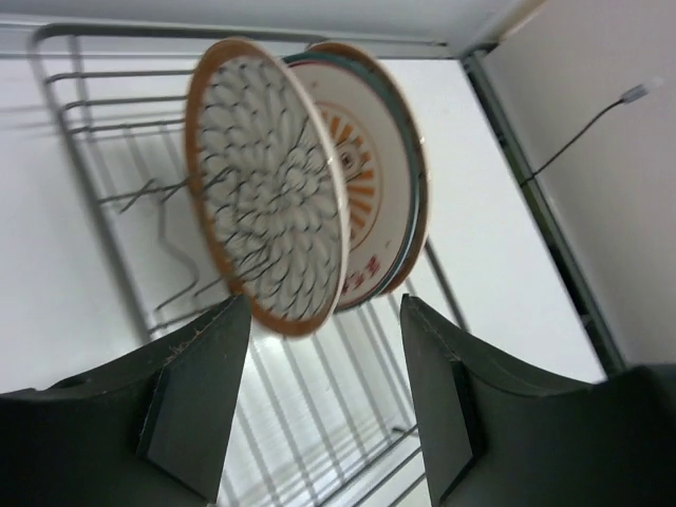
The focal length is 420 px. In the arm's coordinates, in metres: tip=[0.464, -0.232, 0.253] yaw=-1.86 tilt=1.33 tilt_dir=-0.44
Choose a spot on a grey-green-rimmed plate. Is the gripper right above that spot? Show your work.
Grey-green-rimmed plate: at (388, 201)
Where the gripper would land: (181, 379)
Gap right in the image: about 0.088 m
Gap up in the image: about 0.105 m
Image right, in the arm's axes = (cos(yaw), sin(yaw)) = (cos(-1.86), sin(-1.86)) = (-0.285, -0.958)
Image up, in the arm's axes = (-sin(yaw), cos(yaw)) = (0.958, -0.285)
Move = gap right * image right + gap up * image up = 0.088 * (-0.285, -0.958) + 0.105 * (0.958, -0.285) = (0.076, -0.114) m
Goal = tip + move = (0.464, -0.232) + (0.076, -0.114) = (0.540, -0.346) m
Length of the move = sqrt(0.076^2 + (-0.114)^2) = 0.137 m
Lined up (within 0.02 m)? 0.137 >= 0.02, so no
